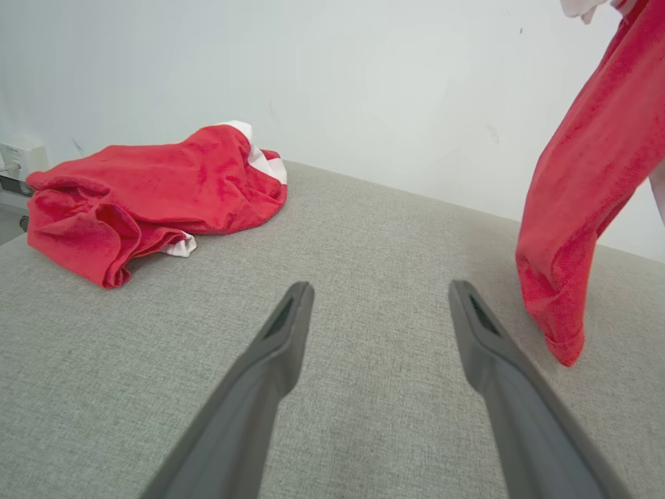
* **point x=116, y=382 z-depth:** 20 cm
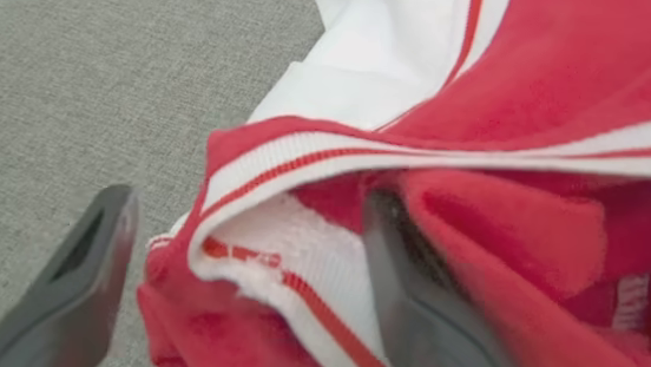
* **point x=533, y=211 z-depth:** 9 cm
